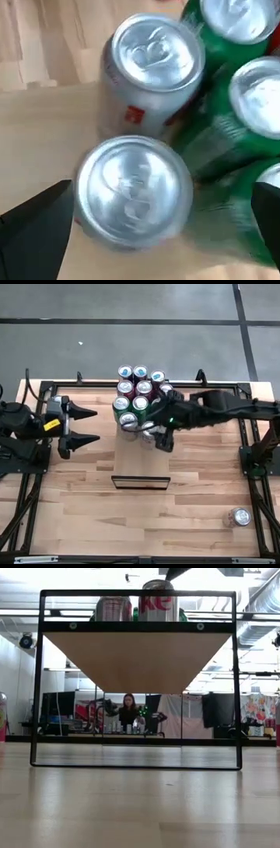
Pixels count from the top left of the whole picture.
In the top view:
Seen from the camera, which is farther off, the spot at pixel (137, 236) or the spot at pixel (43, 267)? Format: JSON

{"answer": "spot at pixel (137, 236)"}

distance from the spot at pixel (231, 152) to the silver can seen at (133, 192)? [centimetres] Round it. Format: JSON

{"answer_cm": 8}

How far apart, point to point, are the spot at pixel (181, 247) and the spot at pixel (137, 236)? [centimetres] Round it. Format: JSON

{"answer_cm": 14}

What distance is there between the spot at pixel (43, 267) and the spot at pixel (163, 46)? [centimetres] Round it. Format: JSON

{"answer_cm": 14}

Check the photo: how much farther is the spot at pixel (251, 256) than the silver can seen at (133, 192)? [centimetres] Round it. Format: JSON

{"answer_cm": 2}

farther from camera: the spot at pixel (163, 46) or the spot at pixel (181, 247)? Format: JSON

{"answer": "spot at pixel (181, 247)"}

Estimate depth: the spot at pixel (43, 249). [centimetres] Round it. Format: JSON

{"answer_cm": 8}

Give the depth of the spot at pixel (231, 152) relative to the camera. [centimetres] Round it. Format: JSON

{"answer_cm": 18}

